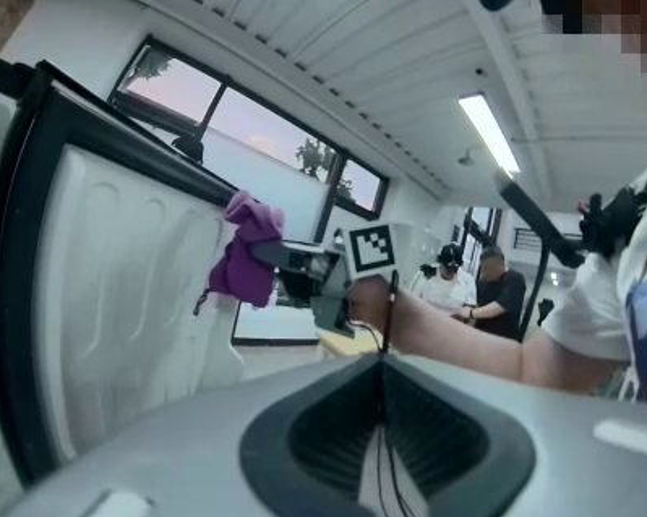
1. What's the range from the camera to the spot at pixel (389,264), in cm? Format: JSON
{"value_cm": 29.1}
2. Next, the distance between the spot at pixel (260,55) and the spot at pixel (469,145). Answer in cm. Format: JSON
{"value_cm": 235.0}
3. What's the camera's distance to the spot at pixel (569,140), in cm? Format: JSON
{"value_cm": 138.4}
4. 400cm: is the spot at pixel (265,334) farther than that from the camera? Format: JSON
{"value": false}
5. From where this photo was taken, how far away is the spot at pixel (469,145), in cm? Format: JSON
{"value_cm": 226.0}
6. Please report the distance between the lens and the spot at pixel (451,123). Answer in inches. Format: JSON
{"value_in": 80.3}
